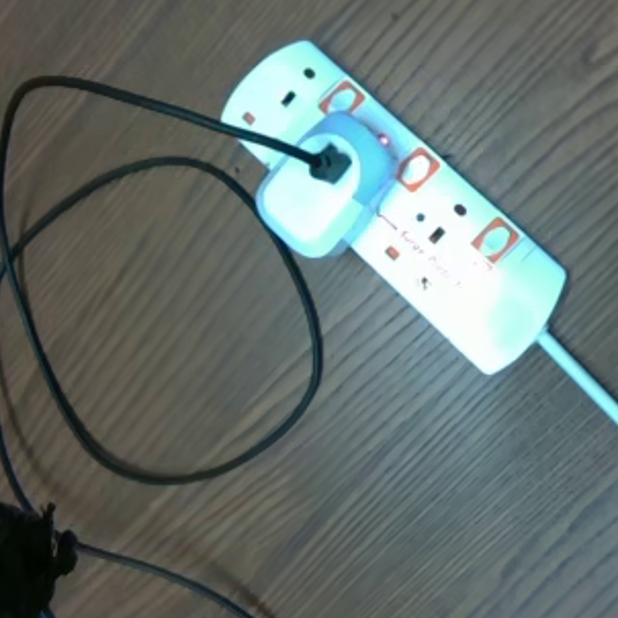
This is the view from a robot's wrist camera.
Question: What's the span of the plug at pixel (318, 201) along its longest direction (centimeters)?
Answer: It's about 6.8 centimetres long.

